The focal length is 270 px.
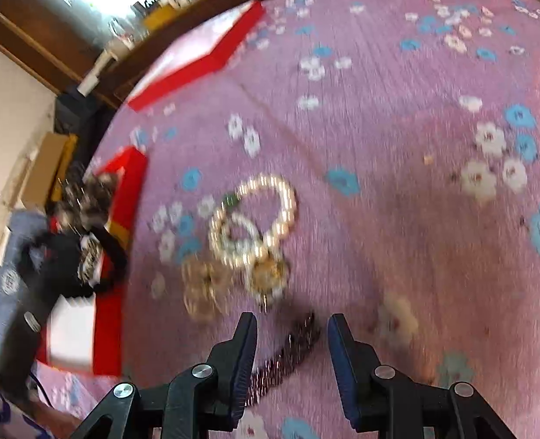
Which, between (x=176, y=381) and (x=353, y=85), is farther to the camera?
(x=353, y=85)

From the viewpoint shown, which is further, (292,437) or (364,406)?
(292,437)

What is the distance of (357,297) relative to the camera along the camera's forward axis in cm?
12.7

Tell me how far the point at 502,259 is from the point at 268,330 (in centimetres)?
13.5

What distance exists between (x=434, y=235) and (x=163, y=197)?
240 millimetres

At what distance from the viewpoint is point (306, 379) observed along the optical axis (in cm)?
11.9

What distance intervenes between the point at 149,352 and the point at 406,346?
0.19 m

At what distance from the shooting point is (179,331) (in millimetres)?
174

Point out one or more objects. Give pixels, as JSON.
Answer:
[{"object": "dark purple beaded strand", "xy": [286, 358]}]

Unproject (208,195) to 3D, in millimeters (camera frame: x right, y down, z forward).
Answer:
(-51, -21, 221)

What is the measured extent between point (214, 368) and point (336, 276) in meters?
0.08

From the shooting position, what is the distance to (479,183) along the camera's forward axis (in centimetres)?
11.7

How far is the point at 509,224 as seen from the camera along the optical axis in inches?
3.92

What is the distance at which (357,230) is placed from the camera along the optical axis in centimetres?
14.3

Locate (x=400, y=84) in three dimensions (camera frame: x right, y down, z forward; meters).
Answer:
(0.101, -0.112, 0.178)

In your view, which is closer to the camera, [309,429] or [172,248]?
[309,429]

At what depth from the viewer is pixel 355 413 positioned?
61 mm

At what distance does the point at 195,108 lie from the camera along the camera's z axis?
12.50 inches
